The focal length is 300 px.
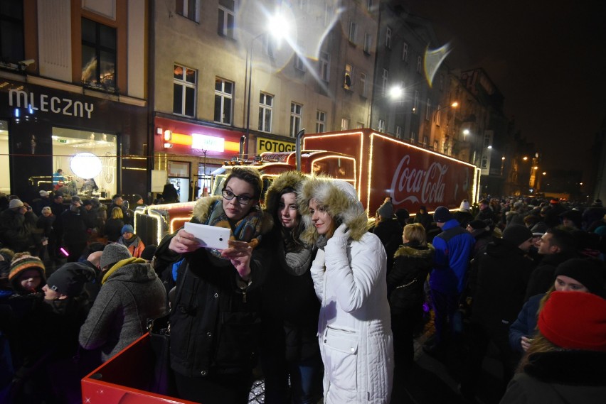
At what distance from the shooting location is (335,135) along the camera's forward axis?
869 centimetres

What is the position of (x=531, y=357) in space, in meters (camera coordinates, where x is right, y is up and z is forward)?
(0.98, -0.66, 1.27)

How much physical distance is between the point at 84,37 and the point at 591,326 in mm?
14104

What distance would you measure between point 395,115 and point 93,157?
2343 centimetres

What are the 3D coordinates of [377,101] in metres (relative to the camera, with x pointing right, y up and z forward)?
(5.94, 8.01, 23.81)

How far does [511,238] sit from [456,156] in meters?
39.7

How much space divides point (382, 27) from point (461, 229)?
24.1 m

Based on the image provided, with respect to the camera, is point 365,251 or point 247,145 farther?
point 247,145

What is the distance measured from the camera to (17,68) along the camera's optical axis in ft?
29.1

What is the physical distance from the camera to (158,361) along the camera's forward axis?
1920mm

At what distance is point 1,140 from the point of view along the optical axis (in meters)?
9.26

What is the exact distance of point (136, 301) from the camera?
7.46 ft

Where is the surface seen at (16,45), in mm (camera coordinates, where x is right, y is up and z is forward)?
(-8755, 4795, 9094)

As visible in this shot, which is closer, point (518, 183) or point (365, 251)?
point (365, 251)

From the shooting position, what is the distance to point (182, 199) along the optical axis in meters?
13.2

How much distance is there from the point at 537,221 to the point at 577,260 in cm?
575

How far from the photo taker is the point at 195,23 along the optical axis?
42.1ft

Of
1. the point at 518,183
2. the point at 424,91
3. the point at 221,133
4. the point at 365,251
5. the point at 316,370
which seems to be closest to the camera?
the point at 365,251

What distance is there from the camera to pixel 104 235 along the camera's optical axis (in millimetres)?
7410

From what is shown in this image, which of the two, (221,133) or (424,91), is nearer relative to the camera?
(221,133)

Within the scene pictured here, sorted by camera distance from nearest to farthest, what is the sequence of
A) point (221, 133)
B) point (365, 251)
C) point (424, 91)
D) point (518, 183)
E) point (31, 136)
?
point (365, 251), point (31, 136), point (221, 133), point (424, 91), point (518, 183)

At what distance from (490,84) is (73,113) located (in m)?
60.1

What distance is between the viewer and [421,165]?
10.9m
